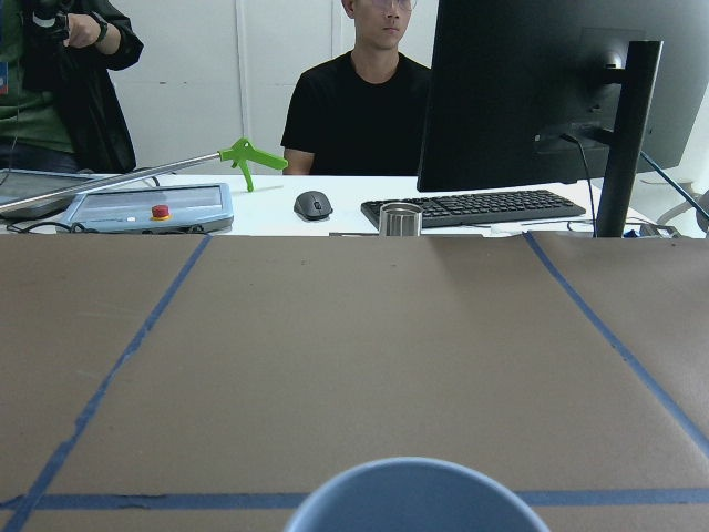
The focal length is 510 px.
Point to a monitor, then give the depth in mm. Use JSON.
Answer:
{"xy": [531, 100], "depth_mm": 696}

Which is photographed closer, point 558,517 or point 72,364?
point 558,517

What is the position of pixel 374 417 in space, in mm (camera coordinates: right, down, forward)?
(13, 102, 342)

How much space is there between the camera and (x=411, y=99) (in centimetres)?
145.0

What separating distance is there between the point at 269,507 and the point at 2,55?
1619 mm

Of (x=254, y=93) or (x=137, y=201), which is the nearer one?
(x=137, y=201)

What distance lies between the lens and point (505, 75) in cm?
66.7

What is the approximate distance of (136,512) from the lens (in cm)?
27.0

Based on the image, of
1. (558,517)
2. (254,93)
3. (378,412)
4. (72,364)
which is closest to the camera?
(558,517)

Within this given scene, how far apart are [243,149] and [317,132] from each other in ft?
1.26

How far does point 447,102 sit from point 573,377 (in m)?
0.40

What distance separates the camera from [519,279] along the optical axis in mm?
540

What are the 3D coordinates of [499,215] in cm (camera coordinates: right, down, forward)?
(28.0, -9.5, 100.2)

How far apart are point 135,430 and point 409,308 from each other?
25.3 cm

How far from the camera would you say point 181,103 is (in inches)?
94.47

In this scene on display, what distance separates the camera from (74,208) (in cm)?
94.1

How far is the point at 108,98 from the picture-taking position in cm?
161.4

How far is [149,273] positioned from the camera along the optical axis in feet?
1.77
